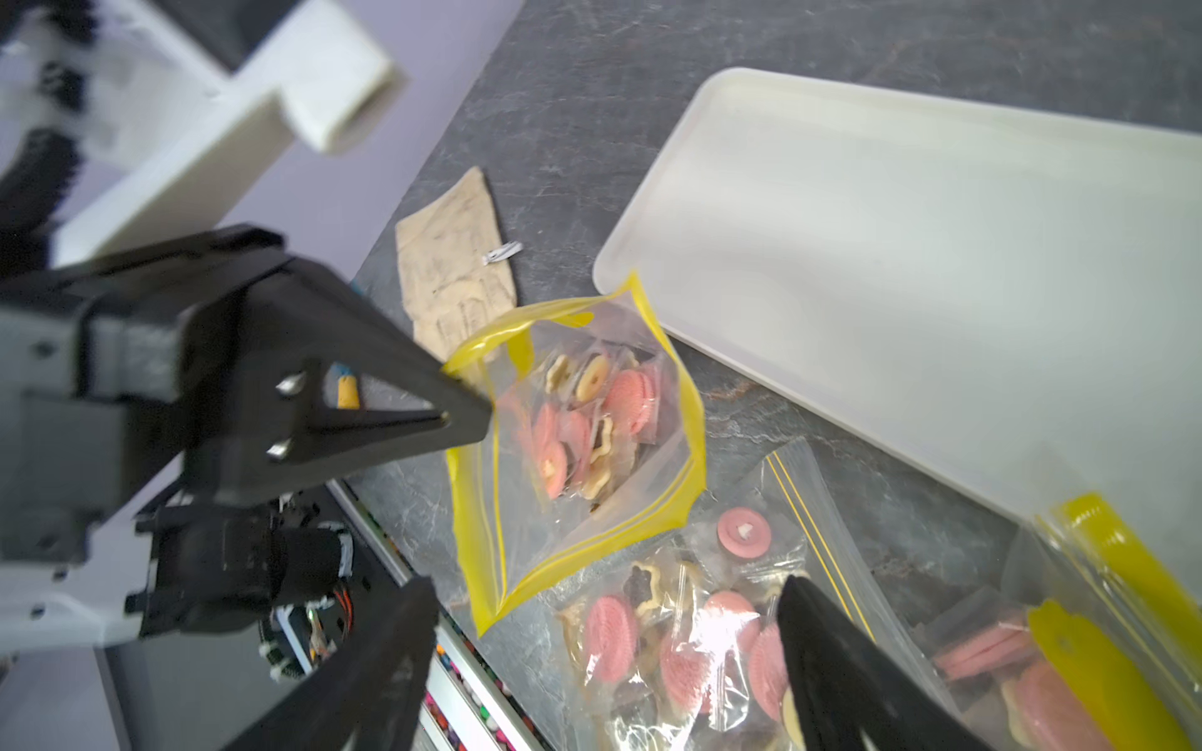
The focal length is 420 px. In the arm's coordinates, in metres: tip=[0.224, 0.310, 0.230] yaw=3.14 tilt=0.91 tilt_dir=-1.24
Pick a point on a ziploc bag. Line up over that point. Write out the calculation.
Ziploc bag: pixel (1066, 658)
Spot straight below the gripper: (727, 569)
Gap right in the picture ~ 0.140 m
Gap up in the picture ~ -0.029 m
Picture right, in the arm's axes = (cos(yaw), sin(yaw)) = (cos(3.14), sin(3.14)) = (-1.000, 0.002)
Picture up, in the arm's axes = (-sin(yaw), cos(yaw)) = (-0.002, -1.000)
Move = gap right * picture right + gap up * picture up = 0.140 * (-1.000, 0.002) + (-0.029) * (-0.002, -1.000) = (-0.140, 0.029) m
New position = tip + move = (0.224, 0.310) + (-0.140, 0.029) = (0.084, 0.339) m
Length of the move = sqrt((-0.140)**2 + 0.029**2) = 0.143 m
Lined up before the move (within 0.02 m)? 0.143 >= 0.02, so no
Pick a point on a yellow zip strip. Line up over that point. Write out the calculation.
Yellow zip strip: pixel (774, 452)
Spot straight below the gripper: (727, 569)
Gap right in the picture ~ 0.036 m
Gap up in the picture ~ 0.068 m
Picture right, in the arm's axes = (cos(yaw), sin(yaw)) = (cos(3.14), sin(3.14)) = (-1.000, 0.002)
Picture up, in the arm's axes = (-sin(yaw), cos(yaw)) = (-0.002, -1.000)
Move = gap right * picture right + gap up * picture up = 0.036 * (-1.000, 0.002) + 0.068 * (-0.002, -1.000) = (-0.036, -0.068) m
New position = tip + move = (0.224, 0.310) + (-0.036, -0.068) = (0.188, 0.242) m
Length of the move = sqrt((-0.036)**2 + (-0.068)**2) = 0.077 m
Lined up before the move (within 0.02 m)? 0.077 >= 0.02, so no
